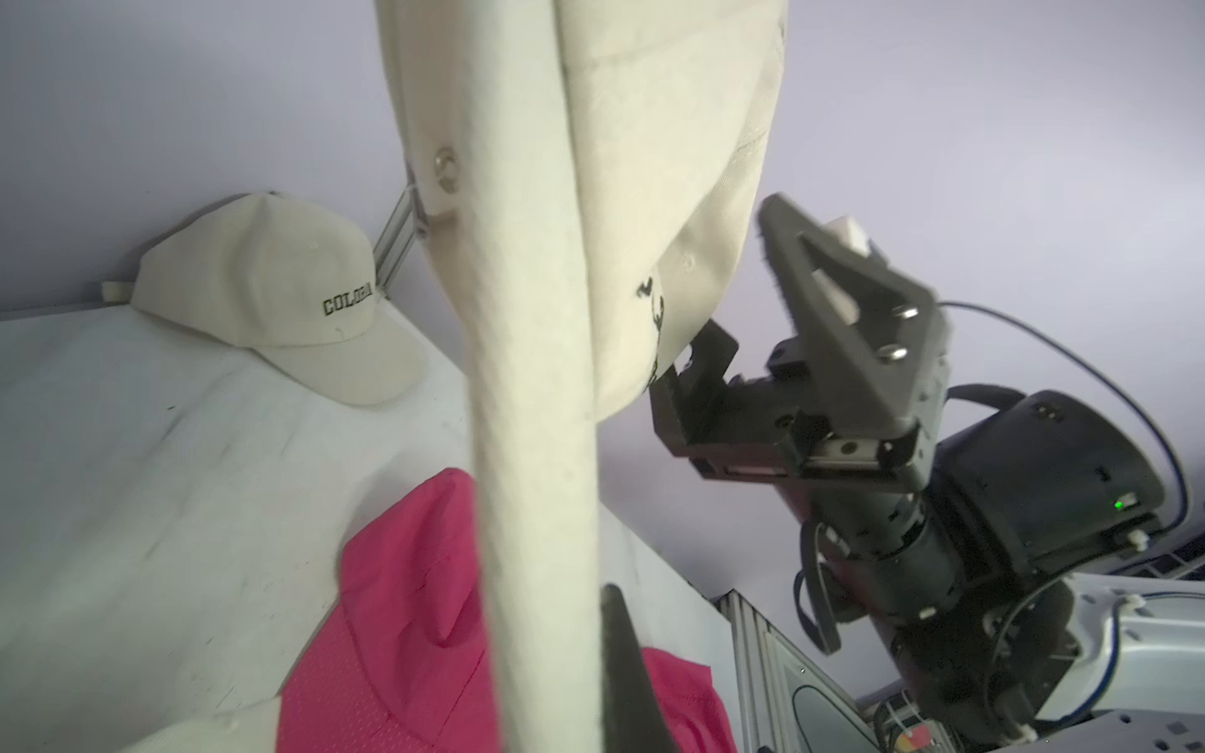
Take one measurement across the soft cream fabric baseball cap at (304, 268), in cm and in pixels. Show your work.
Actual span ≈ 15.1 cm
Edges: (263, 356), (331, 212)
Span in pixels = √((331 − 263)² + (356 − 212)²) = 159 px
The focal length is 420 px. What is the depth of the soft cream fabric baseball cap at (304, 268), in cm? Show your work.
Distance from the camera = focal length × actual span ÷ span in pixels = 420 × 15.1 ÷ 159 = 39.9 cm
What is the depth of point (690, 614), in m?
0.571
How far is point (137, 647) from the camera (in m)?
0.226
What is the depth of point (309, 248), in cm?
41.1
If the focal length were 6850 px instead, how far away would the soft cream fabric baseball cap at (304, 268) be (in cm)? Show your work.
Distance from the camera = focal length × actual span ÷ span in pixels = 6850 × 15.1 ÷ 159 = 650.5 cm
